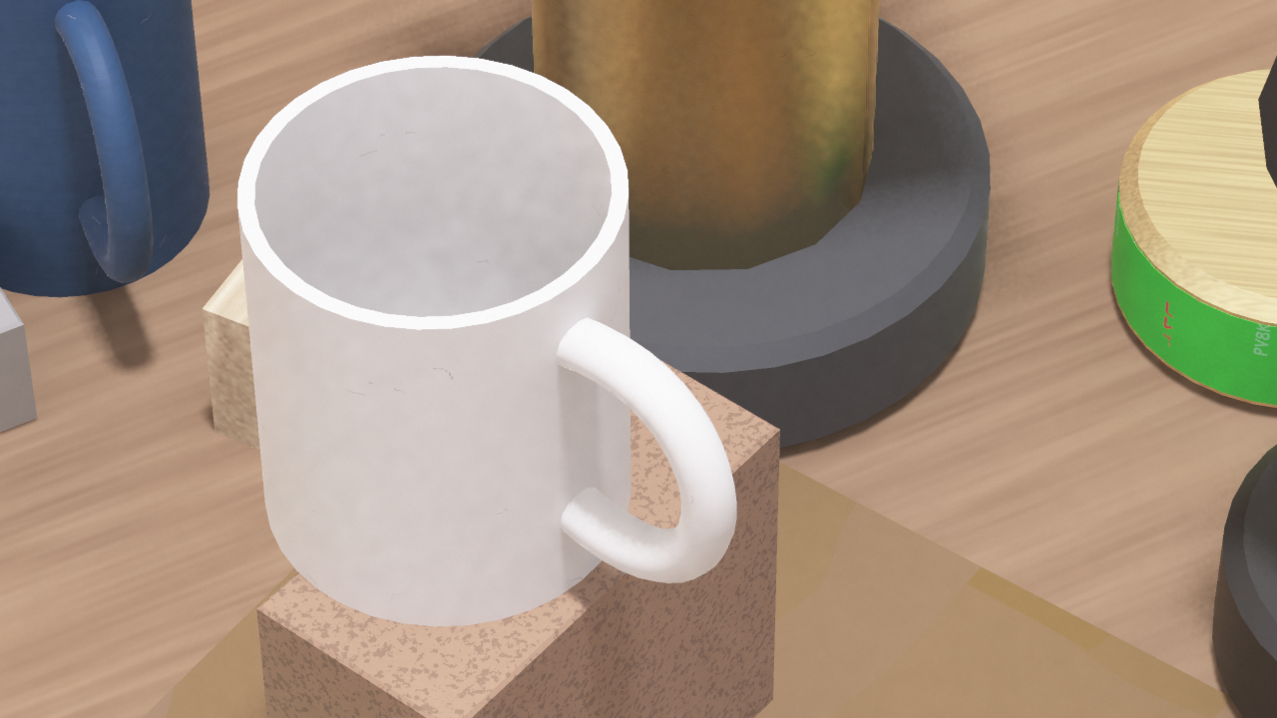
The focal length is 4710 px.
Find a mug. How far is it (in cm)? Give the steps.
Location: (469, 407)
Edges: (411, 58), (523, 612)
Size in the image = sqrt((523 - 411)**2 + (612 - 58)**2) = 565 px
Real size ~ 10.5 cm
Depth = focal length * real size / size in the image = 4710 * 10.5 / 565 = 87.5 cm
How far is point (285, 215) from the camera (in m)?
0.87
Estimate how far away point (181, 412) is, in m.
1.08
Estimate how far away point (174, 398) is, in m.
1.08
